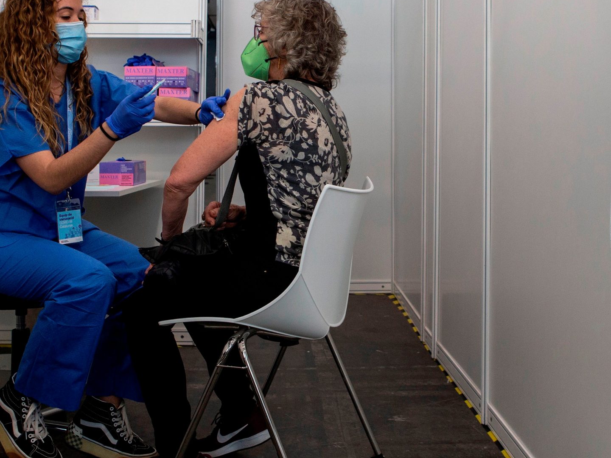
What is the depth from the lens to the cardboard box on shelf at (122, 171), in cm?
272.5
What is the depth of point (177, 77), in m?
3.064
